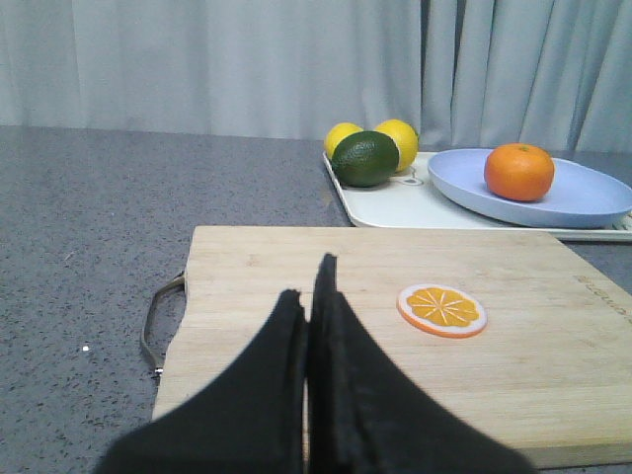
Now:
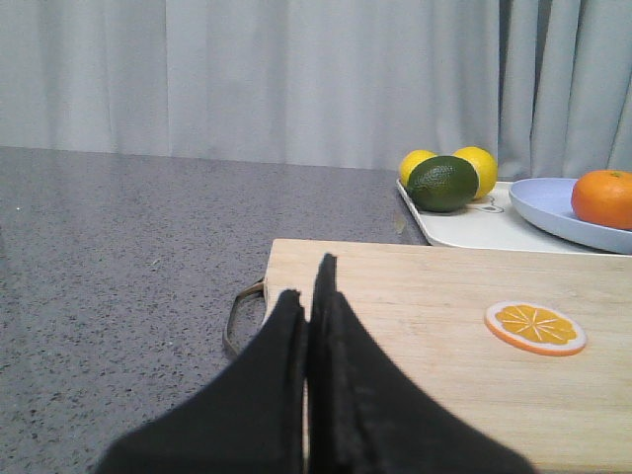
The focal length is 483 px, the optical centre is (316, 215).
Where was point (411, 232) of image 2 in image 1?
[335, 210]
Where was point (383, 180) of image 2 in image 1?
[310, 152]
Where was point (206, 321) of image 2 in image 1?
[124, 321]
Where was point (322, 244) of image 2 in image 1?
[244, 230]
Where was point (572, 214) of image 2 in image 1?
[484, 186]
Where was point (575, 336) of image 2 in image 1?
[477, 316]
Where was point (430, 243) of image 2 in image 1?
[352, 223]
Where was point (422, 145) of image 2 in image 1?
[348, 115]
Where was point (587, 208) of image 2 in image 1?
[497, 182]
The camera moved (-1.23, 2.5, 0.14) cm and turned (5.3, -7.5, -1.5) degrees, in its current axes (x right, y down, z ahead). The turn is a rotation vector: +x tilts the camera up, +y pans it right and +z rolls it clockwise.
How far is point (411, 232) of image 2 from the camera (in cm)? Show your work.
Same point in image 1: (335, 210)
Lens distortion: small
Corrected for the turn = (335, 210) rotated by (-5.3, 7.5, 1.5) degrees = (399, 256)
Shift in y = 256 - 232 = 24 px
Pixels from centre = 256 - 215 = 41 px
Depth = (focal length × move down - pixels from centre × move ahead) / shift = (483 × 2.5 - 41 × 0.14) / 24 = (1207.5 - 5.74) / 24 = 1201.76 / 24 = 50.1 cm
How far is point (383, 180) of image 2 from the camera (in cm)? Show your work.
Same point in image 1: (310, 152)
Lens distortion: small
Corrected for the turn = (310, 152) rotated by (-5.3, 7.5, 1.5) degrees = (374, 197)
Shift in y = 197 - 180 = 17 px
Pixels from centre = 197 - 215 = -18 px
Depth = (focal length × move down - pixels from centre × move ahead) / shift = (483 × 2.5 - (-18) × 0.14) / 17 = (1207.5 - (-2.52)) / 17 = 1210.02 / 17 = 71.2 cm
